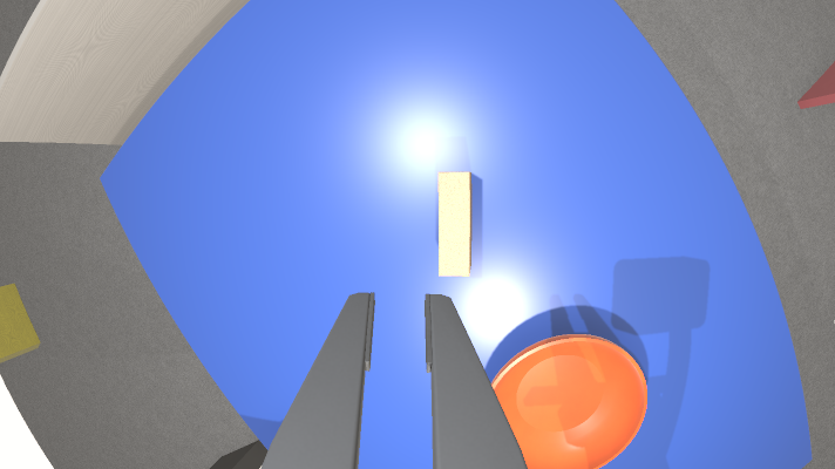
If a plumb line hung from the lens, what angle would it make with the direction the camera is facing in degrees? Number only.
12

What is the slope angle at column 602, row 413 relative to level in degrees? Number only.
29

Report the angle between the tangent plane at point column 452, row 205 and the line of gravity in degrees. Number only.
90

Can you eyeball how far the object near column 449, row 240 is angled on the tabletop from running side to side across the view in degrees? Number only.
89

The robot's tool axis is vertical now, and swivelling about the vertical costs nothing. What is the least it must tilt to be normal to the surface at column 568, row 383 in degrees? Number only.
0

